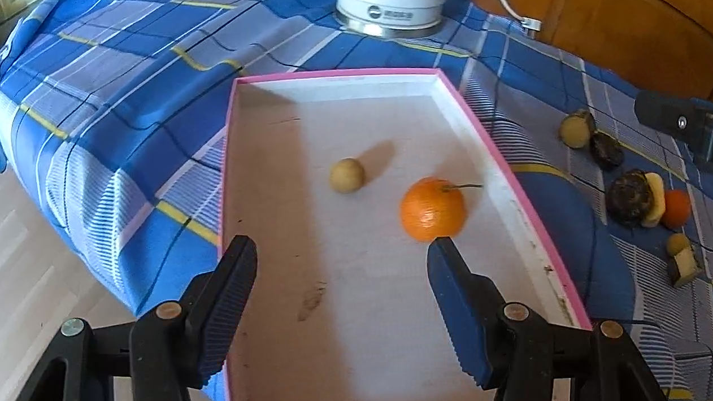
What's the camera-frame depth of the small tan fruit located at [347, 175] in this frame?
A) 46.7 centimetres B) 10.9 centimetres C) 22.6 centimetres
C
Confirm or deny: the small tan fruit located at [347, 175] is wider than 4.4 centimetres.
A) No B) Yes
A
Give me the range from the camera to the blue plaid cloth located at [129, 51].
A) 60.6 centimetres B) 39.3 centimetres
B
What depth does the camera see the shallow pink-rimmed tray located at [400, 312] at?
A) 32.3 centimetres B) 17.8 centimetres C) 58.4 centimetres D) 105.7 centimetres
B
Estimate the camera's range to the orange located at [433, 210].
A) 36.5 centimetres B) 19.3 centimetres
B
